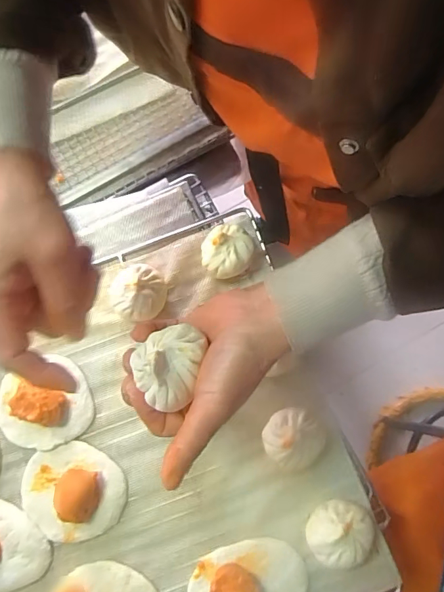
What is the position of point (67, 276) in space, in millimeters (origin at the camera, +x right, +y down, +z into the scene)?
(-91, -11, 272)

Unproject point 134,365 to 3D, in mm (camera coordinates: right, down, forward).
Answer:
(-56, 44, 295)

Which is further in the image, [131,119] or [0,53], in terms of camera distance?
[131,119]

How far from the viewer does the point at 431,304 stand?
0.273 metres

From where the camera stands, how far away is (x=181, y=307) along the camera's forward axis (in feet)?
1.540

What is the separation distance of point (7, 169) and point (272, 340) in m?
0.185

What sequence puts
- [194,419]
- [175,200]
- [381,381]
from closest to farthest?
[194,419] < [175,200] < [381,381]

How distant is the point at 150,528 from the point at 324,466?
0.170m

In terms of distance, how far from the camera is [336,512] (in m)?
0.389

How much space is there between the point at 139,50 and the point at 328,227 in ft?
0.961

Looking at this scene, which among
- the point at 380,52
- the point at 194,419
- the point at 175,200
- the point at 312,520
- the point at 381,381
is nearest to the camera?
the point at 380,52

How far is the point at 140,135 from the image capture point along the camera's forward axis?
555 millimetres

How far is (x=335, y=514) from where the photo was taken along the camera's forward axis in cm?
38.8

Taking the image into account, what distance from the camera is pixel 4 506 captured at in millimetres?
438

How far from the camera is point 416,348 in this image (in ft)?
3.902

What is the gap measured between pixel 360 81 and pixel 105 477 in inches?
15.47

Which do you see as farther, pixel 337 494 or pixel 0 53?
pixel 337 494

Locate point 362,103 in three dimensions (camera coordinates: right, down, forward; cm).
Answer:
(6.2, -8.6, 19.8)

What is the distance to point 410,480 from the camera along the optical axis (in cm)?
54.0

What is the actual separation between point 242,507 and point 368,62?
371 millimetres

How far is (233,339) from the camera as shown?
0.284m

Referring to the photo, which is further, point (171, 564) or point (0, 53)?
point (171, 564)

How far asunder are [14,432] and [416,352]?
1.026 meters
